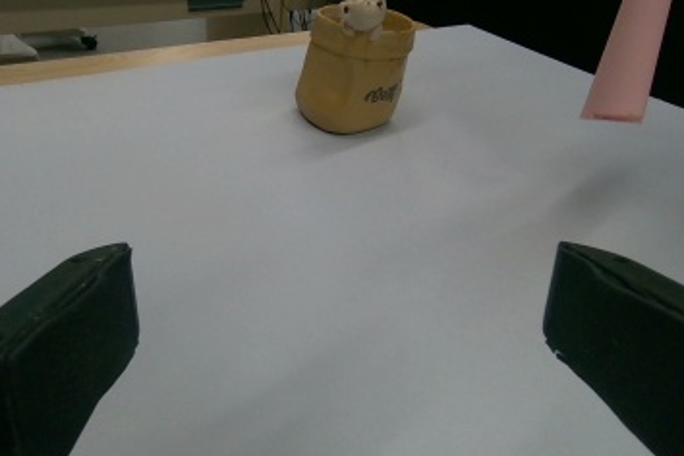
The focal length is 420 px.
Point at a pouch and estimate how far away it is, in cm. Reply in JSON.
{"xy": [356, 66], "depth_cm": 29.5}
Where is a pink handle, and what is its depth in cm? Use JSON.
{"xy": [625, 58], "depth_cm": 23.3}
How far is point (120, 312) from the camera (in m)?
0.079
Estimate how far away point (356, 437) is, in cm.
15.8
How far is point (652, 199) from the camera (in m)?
0.314
